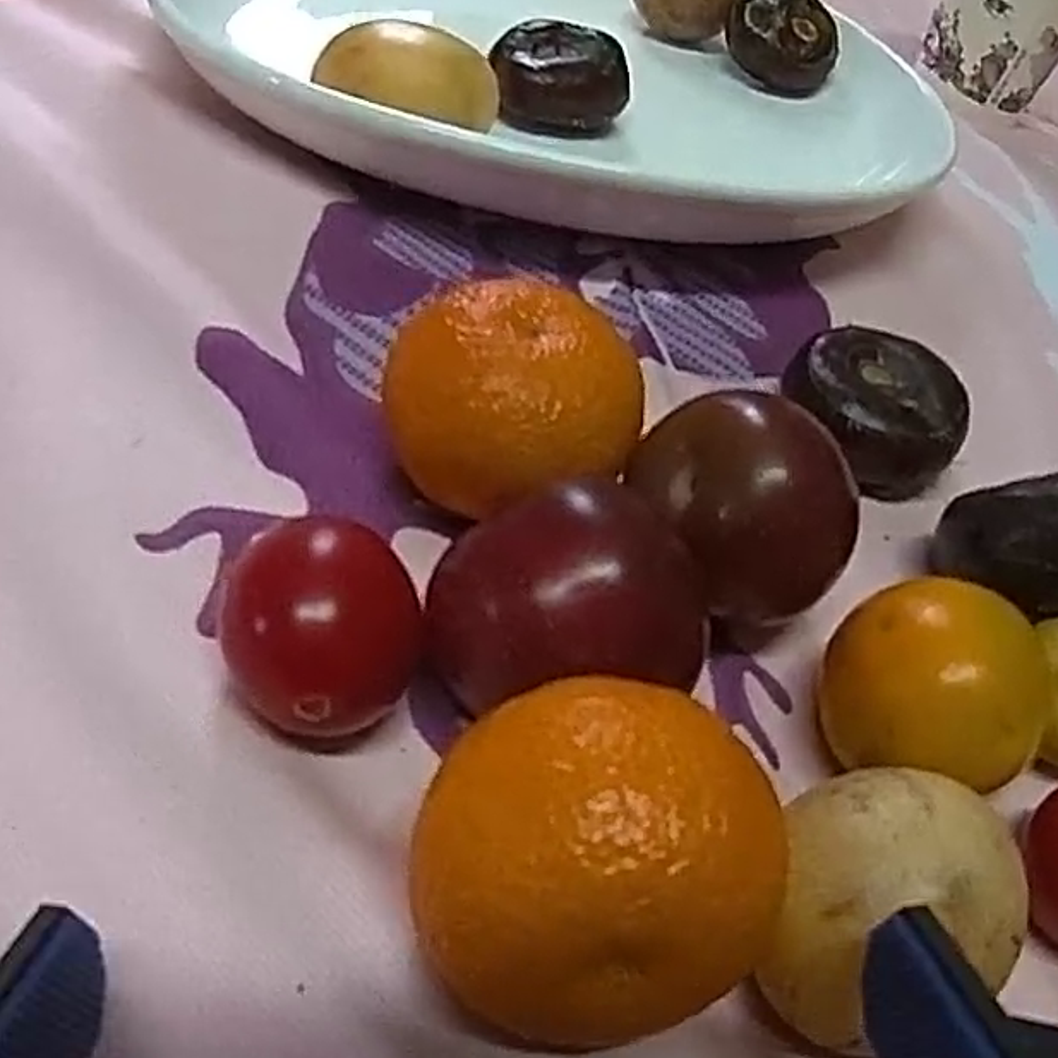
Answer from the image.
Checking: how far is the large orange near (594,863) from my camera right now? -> About 110 millimeters.
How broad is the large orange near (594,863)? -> 45 millimeters or so.
